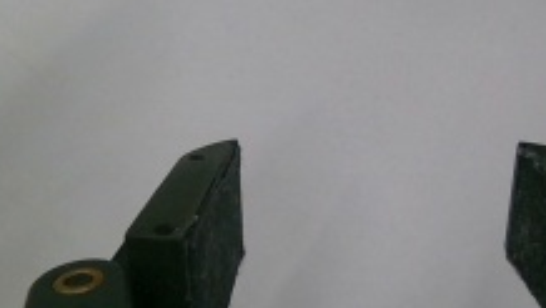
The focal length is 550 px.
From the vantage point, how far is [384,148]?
0.192 metres

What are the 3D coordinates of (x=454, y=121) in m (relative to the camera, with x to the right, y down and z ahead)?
(0.069, -0.012, 0.202)

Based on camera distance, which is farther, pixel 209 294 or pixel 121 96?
pixel 121 96

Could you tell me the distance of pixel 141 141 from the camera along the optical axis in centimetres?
18.4

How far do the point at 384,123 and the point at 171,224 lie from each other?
0.135 m

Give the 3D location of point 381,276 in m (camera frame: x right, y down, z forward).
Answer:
(0.035, 0.039, 0.171)

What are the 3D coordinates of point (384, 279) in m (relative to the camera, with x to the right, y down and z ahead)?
(0.036, 0.040, 0.171)

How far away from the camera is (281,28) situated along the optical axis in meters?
0.212

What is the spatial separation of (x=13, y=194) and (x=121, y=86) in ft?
0.160

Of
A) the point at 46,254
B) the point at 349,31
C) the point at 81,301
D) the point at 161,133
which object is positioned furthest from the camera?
the point at 349,31

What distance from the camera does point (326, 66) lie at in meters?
0.206

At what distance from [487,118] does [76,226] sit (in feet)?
0.493

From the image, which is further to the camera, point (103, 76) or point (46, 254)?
point (103, 76)

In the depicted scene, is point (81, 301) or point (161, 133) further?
point (161, 133)

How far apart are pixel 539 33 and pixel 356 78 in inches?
3.51

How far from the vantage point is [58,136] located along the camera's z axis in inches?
7.14

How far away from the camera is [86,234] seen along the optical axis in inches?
6.61

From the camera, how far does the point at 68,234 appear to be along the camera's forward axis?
0.549 feet

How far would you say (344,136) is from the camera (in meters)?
0.193

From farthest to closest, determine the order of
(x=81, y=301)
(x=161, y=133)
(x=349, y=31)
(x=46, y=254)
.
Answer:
(x=349, y=31)
(x=161, y=133)
(x=46, y=254)
(x=81, y=301)

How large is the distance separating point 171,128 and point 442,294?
10.5cm

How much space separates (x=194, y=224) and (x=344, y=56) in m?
0.146

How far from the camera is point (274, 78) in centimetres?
20.1
